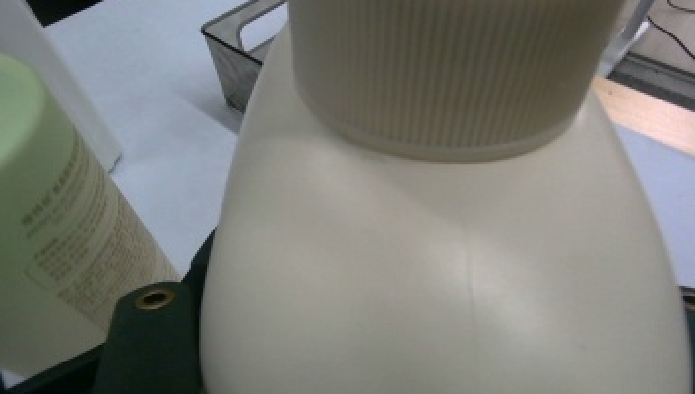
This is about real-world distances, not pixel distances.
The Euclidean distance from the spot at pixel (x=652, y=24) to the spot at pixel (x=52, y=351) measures 207.0 cm.
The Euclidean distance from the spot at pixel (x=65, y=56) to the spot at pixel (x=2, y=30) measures 22.8 cm.
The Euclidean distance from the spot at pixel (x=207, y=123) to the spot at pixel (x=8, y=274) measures 27.2 cm.
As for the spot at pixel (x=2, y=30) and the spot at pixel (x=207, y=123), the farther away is the spot at pixel (x=207, y=123).
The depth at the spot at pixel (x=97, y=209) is 15.2 cm.
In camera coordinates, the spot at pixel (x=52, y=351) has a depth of 16.1 cm.
